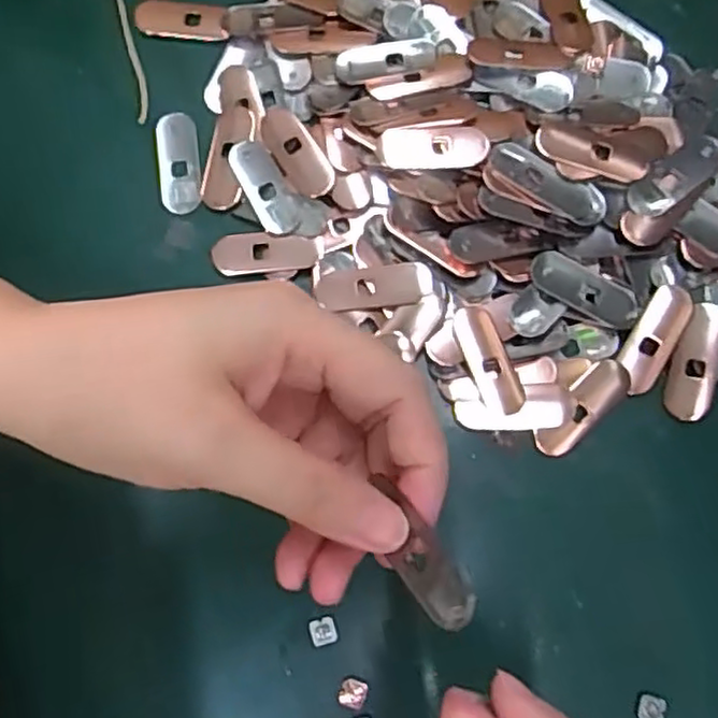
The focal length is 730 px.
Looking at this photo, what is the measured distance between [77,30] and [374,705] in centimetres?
34.6

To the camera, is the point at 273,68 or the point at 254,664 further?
the point at 273,68

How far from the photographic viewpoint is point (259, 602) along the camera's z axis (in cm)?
30.5

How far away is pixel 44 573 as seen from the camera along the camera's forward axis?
0.313 meters

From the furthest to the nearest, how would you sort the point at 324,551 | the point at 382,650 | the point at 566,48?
the point at 566,48 → the point at 382,650 → the point at 324,551

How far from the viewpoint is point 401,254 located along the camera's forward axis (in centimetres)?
32.7

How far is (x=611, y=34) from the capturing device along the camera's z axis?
13.82 inches

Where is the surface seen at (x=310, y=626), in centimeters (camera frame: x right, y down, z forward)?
(-2.0, 11.0, 30.2)

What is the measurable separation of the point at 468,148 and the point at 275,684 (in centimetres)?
24.3

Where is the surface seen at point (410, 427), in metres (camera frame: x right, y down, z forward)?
(0.013, 0.018, 0.192)

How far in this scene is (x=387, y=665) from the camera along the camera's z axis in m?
0.299

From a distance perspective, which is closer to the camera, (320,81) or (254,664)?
(254,664)

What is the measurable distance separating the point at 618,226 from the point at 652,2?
0.403 feet

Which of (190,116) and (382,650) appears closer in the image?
(382,650)

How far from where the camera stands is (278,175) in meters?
0.338

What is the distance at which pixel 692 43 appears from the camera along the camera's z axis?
1.151 ft

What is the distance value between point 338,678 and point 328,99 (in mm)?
258

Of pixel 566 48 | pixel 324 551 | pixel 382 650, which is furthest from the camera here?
pixel 566 48

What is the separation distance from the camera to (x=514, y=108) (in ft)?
1.118

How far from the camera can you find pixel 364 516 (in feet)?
0.628

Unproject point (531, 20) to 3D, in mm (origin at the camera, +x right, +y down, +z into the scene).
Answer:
(83, -162, 351)

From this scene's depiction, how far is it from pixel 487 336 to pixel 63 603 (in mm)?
215

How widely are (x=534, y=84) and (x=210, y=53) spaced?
0.157 metres
